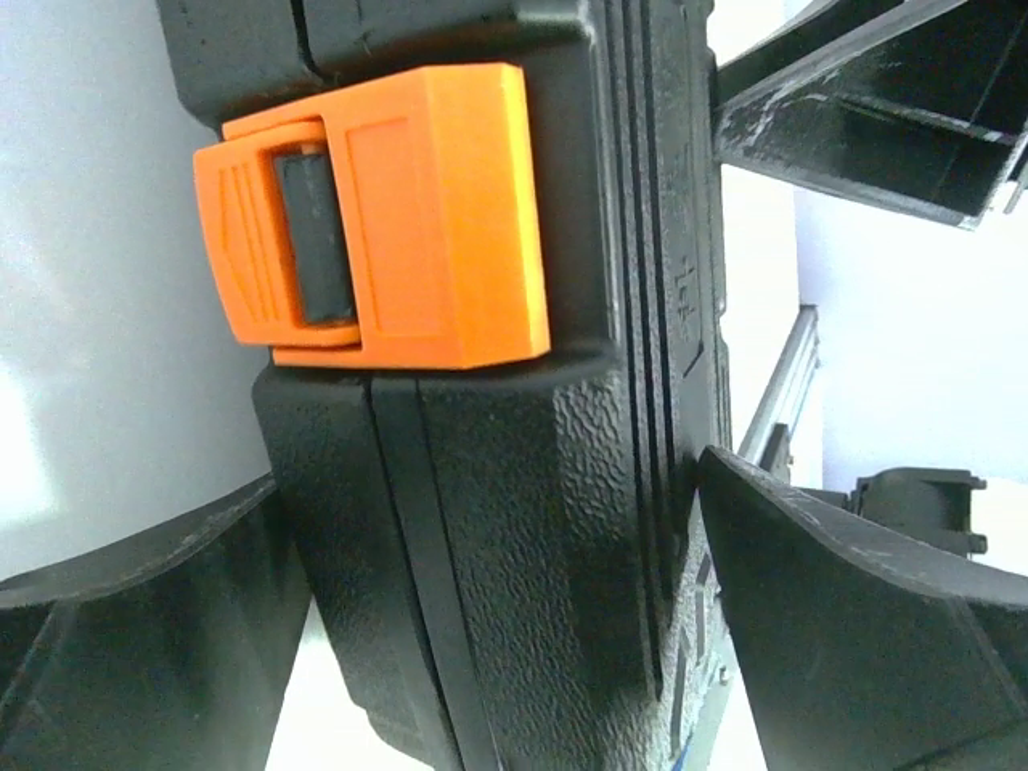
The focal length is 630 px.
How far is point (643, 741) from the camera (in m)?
0.112
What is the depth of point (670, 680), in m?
0.122
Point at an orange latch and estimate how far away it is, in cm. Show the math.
Location: (403, 217)
Edges: (355, 84), (383, 369)
Size in the image = √((383 - 355)² + (369 - 84)²) = 286 px
Actual size ≈ 4.1 cm
Distance = focal length · actual size / size in the image = 630 · 4.1 / 286 = 9.0 cm
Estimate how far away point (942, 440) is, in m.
0.712
